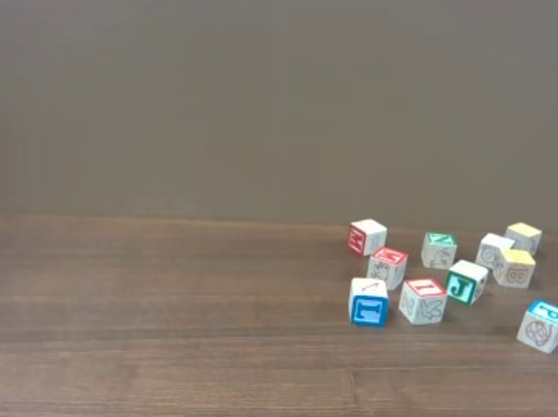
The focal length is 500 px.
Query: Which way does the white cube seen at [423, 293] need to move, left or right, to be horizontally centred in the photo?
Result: left
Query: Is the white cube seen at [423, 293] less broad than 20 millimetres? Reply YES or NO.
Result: NO
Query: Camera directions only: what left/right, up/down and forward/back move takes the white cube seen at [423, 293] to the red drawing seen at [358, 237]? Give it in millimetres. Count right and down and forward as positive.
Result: -40, -59, +122
